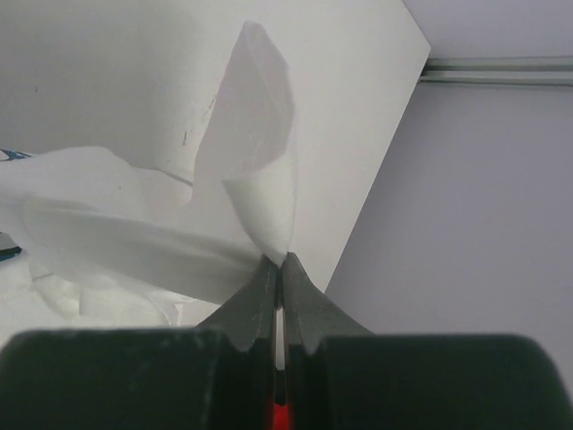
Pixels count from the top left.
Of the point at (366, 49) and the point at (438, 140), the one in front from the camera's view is the point at (366, 49).
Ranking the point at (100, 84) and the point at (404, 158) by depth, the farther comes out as the point at (404, 158).
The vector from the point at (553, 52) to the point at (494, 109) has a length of 9 centimeters.
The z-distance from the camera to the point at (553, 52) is 47 centimeters.
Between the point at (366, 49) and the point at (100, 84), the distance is 32 centimeters.
